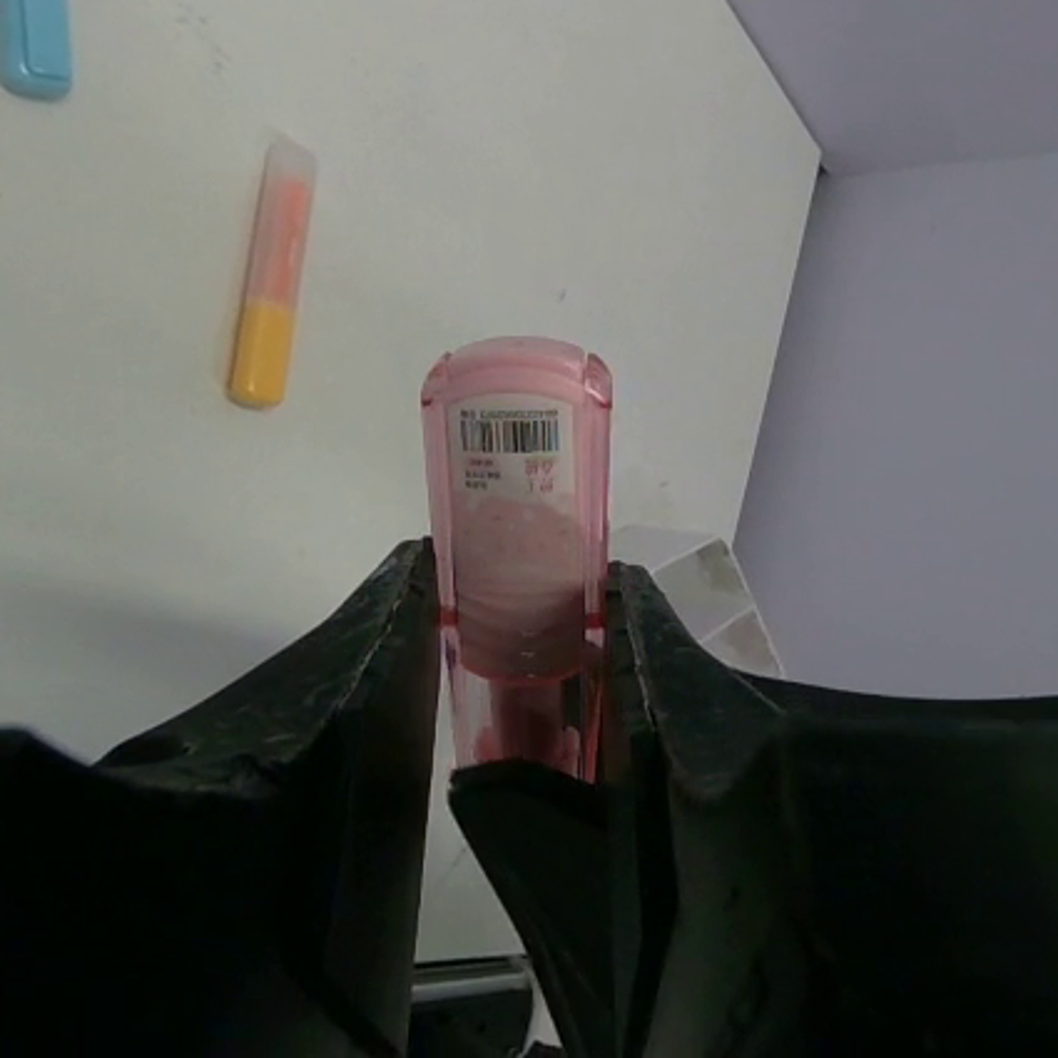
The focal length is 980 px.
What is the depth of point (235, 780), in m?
0.063
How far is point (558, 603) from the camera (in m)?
0.144
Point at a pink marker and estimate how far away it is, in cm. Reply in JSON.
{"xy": [521, 404], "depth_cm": 13.3}
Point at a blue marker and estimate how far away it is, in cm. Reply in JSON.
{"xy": [23, 31], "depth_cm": 33.9}
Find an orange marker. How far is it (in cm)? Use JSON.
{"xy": [267, 329], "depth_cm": 42.6}
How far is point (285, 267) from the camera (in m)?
0.432
